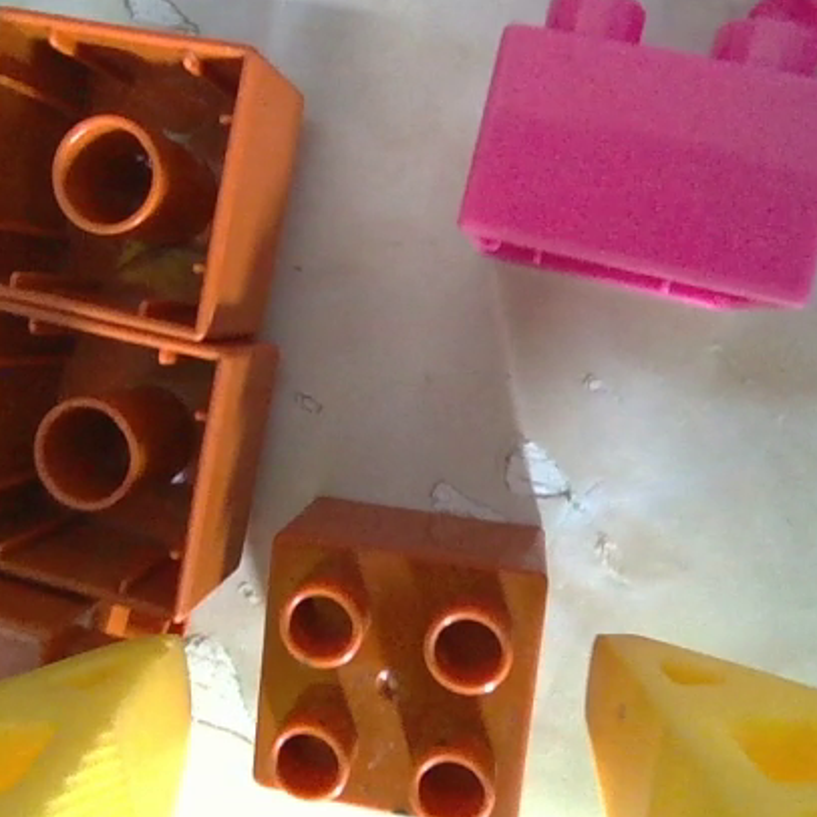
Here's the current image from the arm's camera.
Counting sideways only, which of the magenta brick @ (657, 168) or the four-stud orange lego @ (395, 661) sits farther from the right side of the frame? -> the four-stud orange lego
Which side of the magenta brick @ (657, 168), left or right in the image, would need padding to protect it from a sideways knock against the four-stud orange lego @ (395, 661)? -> left
